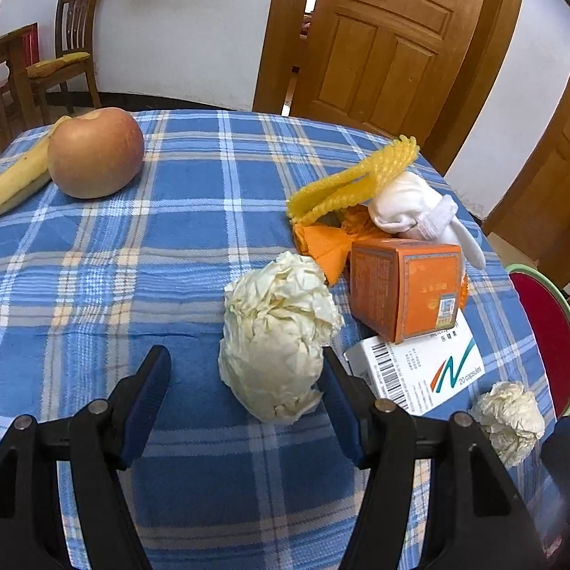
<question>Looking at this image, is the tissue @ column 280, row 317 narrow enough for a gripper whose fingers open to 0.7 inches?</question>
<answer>No</answer>
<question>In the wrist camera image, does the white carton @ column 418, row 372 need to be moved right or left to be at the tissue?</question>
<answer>Left</answer>
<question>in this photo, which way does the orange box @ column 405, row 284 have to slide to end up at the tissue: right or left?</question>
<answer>Left</answer>
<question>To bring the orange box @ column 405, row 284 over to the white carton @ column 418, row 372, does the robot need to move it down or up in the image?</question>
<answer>Down</answer>
